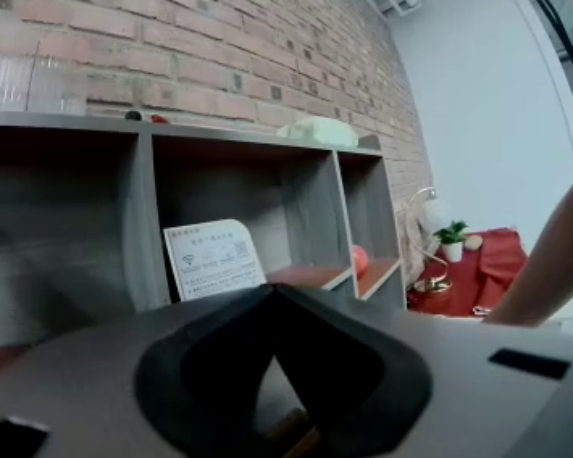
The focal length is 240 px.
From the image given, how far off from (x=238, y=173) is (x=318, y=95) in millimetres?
401

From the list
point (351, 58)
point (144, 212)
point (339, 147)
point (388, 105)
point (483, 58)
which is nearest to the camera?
point (144, 212)

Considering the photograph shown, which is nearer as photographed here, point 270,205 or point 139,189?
point 139,189

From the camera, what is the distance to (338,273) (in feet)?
1.32

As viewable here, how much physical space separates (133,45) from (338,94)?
0.64 meters

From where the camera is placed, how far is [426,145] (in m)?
1.66

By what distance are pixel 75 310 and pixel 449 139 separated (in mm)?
2106

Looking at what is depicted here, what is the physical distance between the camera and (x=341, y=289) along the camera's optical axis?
0.43m

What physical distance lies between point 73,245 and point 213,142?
0.682 ft

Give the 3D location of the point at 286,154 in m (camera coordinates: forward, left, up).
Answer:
(0.357, -0.001, 0.113)

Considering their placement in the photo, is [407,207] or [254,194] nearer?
[254,194]

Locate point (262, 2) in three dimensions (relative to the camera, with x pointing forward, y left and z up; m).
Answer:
(0.464, 0.057, 0.598)

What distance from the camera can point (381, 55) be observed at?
1.16 metres

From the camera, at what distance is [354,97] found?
0.80m

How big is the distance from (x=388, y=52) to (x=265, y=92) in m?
1.43

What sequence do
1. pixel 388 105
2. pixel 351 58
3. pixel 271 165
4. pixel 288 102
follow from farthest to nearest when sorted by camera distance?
pixel 388 105 → pixel 351 58 → pixel 288 102 → pixel 271 165

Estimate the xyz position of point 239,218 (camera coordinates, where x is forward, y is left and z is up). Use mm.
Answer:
(414, 80, 16)

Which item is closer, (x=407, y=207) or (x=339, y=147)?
(x=339, y=147)

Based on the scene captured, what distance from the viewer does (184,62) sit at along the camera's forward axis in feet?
1.08

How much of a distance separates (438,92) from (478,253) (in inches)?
48.87

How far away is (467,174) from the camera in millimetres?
1547

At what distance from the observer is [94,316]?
9.82 inches

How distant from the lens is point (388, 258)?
2.029ft
